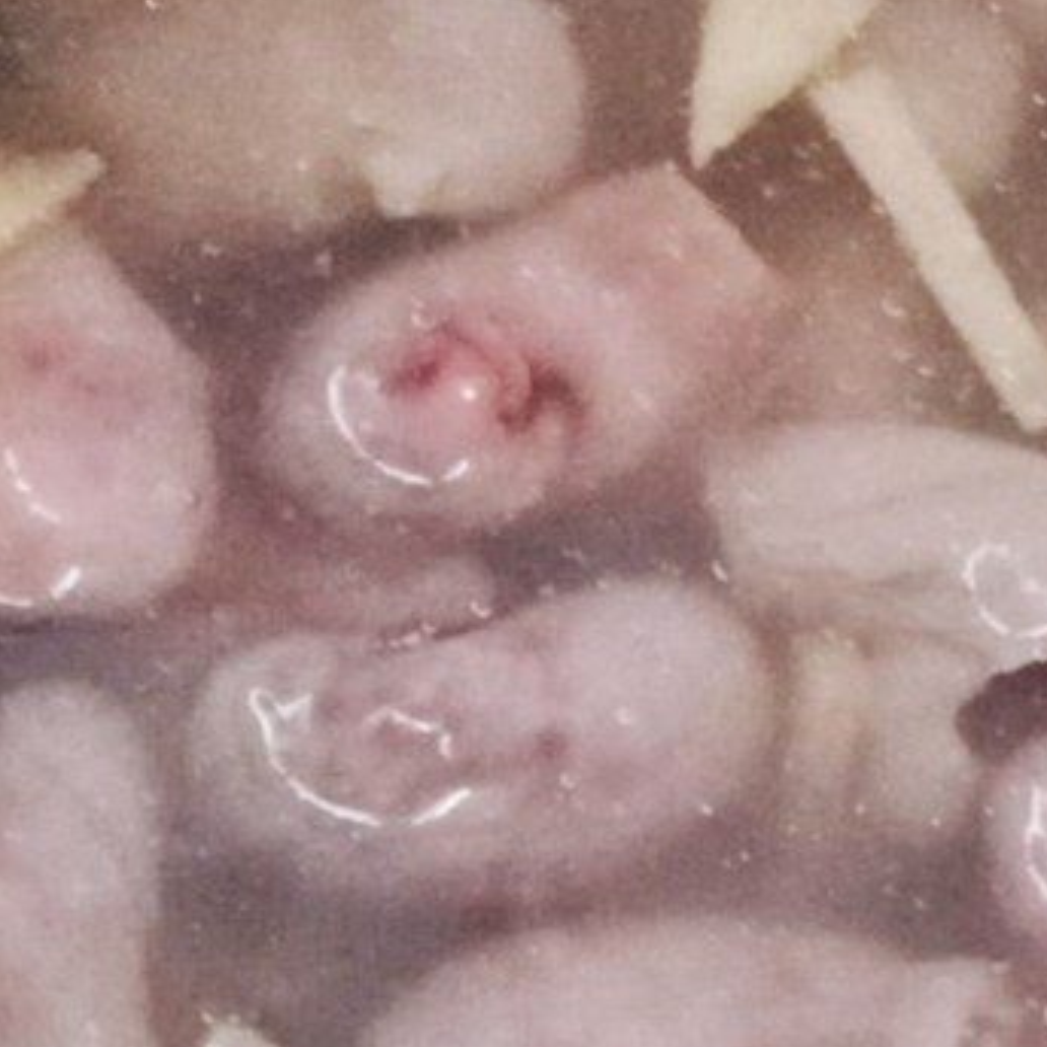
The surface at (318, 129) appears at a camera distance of 38 cm.
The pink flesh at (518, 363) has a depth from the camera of 37 cm.
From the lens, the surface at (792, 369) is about 38 cm away.
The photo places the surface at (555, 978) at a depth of 36 cm.
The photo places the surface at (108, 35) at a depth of 38 cm.
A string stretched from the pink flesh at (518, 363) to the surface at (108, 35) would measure 4 cm.
